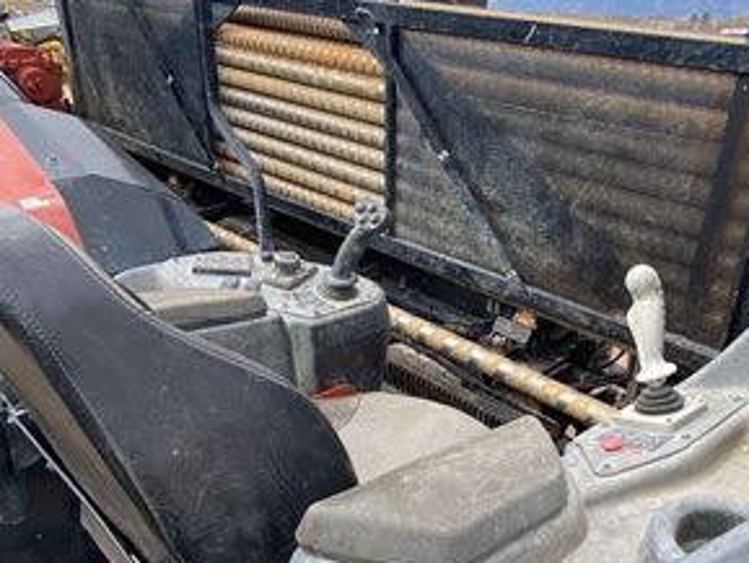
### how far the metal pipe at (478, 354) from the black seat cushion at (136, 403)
49.8 inches.

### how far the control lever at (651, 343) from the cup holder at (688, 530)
11.1 inches.

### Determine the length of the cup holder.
4.2 inches.

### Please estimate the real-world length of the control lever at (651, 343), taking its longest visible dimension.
7.3 inches.

